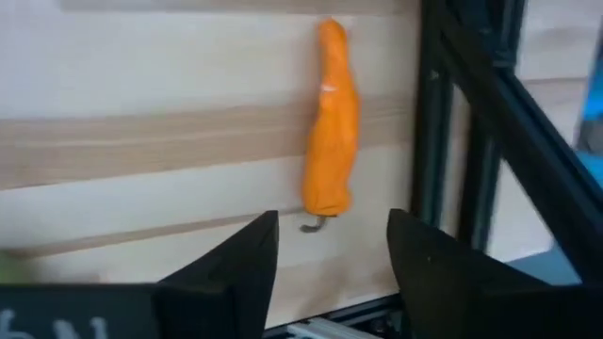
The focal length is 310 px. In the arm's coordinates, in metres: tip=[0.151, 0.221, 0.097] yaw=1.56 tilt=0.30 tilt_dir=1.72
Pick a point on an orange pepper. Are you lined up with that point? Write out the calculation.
Orange pepper: pixel (332, 132)
Where the gripper would land: (274, 149)
Offset right in the image ≈ 0.033 m
Offset up in the image ≈ 0.014 m
Image right, in the arm's axes = (cos(yaw), sin(yaw)) = (cos(1.56), sin(1.56)) = (0.011, 1.000)
Image up, in the arm's axes = (-sin(yaw), cos(yaw)) = (-1.000, 0.011)
Move = offset right × image right + offset up × image up = 0.033 × (0.011, 1.000) + 0.014 × (-1.000, 0.011) = (-0.014, 0.033) m
Target = tip + move = (0.151, 0.221) + (-0.014, 0.033) = (0.137, 0.254) m
Distance to move = √((-0.014)² + 0.033²) = 0.036 m
Lined up (within 0.02 m)? 0.036 ≥ 0.02, so no
